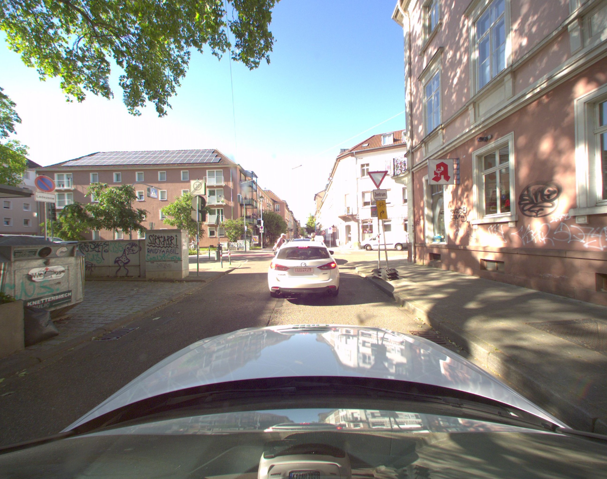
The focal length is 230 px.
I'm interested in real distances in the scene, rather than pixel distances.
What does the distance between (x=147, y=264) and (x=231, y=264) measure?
15.8 ft

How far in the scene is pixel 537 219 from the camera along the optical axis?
4905 mm

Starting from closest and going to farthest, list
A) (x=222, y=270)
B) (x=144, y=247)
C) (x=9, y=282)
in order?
(x=9, y=282) → (x=144, y=247) → (x=222, y=270)

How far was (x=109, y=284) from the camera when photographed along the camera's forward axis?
7.90 m

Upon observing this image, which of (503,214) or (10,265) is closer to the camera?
(10,265)

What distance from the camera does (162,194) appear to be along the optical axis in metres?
33.5

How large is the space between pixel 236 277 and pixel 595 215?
31.7ft

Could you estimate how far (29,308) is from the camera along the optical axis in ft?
11.3

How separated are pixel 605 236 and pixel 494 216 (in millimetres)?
2463

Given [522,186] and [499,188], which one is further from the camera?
[499,188]

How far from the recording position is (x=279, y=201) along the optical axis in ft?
227

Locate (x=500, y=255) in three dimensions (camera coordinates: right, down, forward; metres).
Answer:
(4.91, 0.42, 5.79)

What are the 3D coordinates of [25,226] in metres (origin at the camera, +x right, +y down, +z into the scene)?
(-50.44, -2.03, 40.65)

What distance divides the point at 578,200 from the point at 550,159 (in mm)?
989

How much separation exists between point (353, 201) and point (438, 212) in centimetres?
2006

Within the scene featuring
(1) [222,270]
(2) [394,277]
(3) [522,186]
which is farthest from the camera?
(1) [222,270]

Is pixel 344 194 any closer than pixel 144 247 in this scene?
No

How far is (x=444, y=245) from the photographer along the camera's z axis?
810 cm

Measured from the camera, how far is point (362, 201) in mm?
28886

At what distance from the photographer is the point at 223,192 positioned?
33.2 meters

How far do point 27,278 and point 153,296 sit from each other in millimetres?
2683

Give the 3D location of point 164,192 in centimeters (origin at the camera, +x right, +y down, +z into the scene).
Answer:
(-2108, -659, 3351)

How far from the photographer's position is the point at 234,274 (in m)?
9.93
